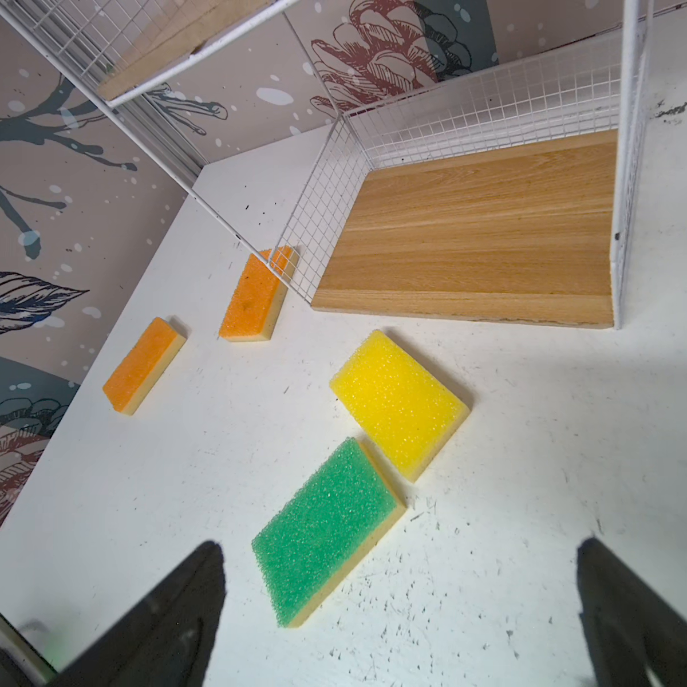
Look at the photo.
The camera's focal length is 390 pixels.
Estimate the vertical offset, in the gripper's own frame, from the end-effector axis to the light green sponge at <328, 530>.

Shift 0.163 meters down.

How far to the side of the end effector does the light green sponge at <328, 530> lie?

Best guess: 0.051 meters left.

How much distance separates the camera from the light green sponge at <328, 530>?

About 0.288 meters from the camera.

